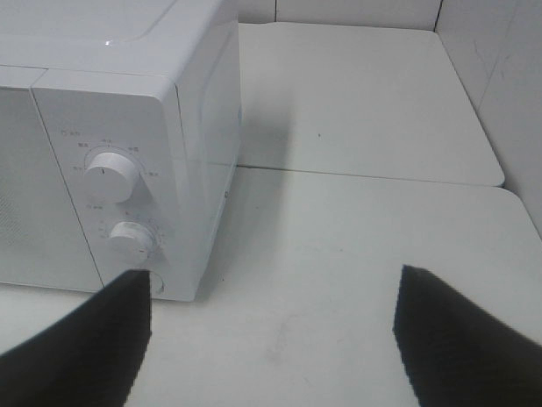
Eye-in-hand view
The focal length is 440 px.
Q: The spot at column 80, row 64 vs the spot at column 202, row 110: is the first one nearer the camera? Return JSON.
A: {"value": true}
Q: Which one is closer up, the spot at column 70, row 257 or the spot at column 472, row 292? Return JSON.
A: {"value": "spot at column 70, row 257"}
